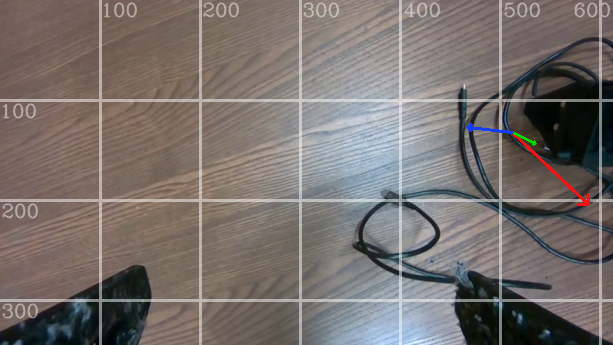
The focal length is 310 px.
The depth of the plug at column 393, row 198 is 0.383 meters.
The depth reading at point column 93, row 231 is 0.423 meters.
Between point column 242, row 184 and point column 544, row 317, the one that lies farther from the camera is point column 242, row 184.
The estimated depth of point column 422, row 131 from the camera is 0.388 meters.
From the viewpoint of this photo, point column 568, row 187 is 0.367 meters away.
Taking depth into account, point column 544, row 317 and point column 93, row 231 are 0.496 meters apart.
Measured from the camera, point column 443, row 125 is 0.386 meters away.
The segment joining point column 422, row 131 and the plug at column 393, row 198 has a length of 0.090 meters.
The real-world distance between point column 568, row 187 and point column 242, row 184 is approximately 0.394 meters.
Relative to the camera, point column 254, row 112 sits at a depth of 0.411 meters.
